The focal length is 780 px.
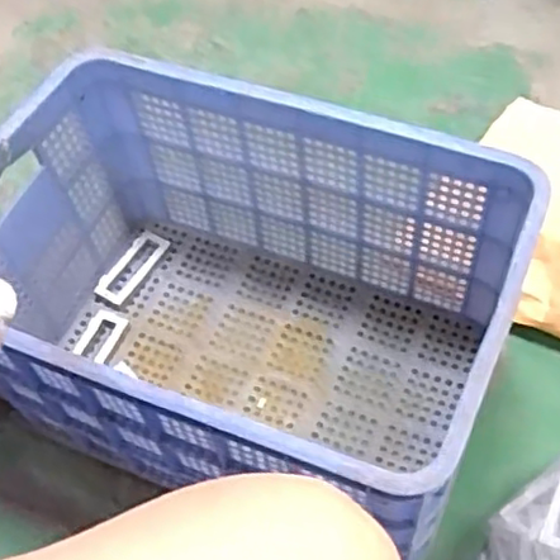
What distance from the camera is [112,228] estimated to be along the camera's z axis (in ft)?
3.306

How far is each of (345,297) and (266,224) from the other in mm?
134

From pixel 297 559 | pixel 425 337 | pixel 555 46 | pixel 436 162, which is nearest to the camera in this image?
pixel 297 559

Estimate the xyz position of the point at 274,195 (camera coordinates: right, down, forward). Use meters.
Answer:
(-0.007, -0.099, 0.930)

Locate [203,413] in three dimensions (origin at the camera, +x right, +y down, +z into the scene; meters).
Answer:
(-0.060, 0.105, 0.610)

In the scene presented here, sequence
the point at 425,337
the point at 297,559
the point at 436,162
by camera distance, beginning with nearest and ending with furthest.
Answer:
1. the point at 297,559
2. the point at 436,162
3. the point at 425,337

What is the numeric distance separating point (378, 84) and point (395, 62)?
7.2cm

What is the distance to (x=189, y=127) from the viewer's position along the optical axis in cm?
88.6

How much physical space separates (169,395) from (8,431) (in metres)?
0.390

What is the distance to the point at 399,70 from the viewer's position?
4.124 ft

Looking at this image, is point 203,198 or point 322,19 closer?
point 203,198

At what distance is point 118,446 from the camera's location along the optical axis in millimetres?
819

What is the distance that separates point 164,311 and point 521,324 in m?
0.446

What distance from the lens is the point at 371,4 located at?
1328mm

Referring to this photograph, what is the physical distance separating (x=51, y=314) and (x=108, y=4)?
0.678 metres

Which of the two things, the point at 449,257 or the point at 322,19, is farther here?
the point at 322,19

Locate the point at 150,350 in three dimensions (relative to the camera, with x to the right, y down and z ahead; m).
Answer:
(-0.162, 0.088, 0.975)

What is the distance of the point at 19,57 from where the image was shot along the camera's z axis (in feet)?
4.258

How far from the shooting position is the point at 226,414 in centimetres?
61.0

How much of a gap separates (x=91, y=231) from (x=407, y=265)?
0.391 m

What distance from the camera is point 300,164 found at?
85.7 centimetres

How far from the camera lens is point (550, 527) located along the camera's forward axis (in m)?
0.735

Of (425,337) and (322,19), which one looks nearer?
(425,337)
